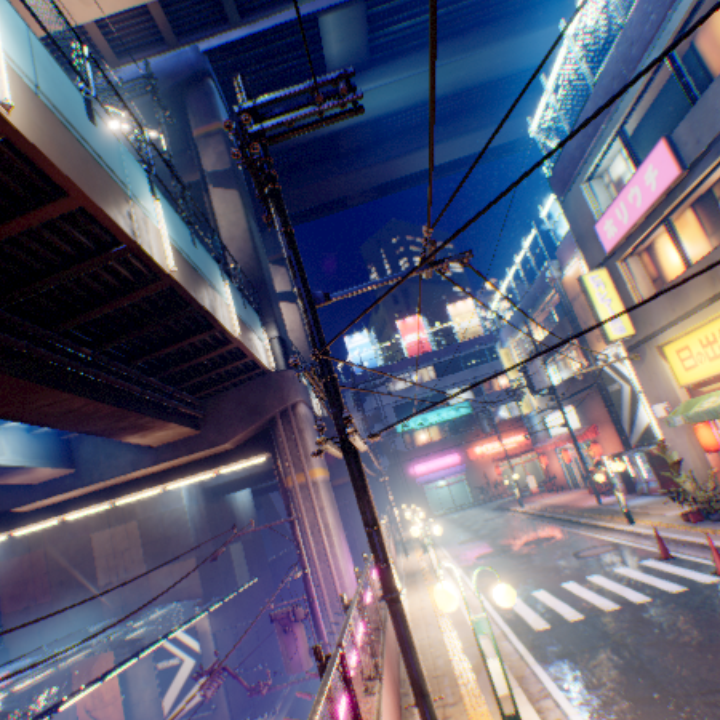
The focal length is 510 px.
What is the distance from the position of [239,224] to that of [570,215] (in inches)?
537

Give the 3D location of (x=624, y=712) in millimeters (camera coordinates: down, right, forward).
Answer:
(4834, 3588, 7103)

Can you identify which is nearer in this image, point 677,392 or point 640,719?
point 640,719

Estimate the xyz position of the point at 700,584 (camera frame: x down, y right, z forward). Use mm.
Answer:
(4821, 7207, 11281)

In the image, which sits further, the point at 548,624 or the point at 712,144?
the point at 712,144

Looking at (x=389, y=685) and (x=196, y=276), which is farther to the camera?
(x=196, y=276)

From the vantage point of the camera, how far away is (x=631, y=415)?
24701 millimetres

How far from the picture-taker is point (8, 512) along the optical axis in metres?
21.4

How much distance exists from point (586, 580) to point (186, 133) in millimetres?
25834

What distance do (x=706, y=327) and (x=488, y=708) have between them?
1152 centimetres

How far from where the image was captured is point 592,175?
58.3 ft

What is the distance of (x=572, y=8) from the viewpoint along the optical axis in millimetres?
29064

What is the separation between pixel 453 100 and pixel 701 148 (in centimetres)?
2484

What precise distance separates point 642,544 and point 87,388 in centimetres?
1678

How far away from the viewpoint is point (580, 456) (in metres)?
26.2

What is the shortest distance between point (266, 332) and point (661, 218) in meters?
14.4

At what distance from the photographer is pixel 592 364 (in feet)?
87.9

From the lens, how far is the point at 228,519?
119ft

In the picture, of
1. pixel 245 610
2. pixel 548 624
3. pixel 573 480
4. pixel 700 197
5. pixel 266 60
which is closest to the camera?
pixel 548 624

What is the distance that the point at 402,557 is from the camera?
2666 cm

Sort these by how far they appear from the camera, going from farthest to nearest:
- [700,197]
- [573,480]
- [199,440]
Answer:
[573,480], [199,440], [700,197]

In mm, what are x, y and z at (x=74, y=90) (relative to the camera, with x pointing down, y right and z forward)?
(-4759, -5083, 8894)

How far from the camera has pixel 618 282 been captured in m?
17.6
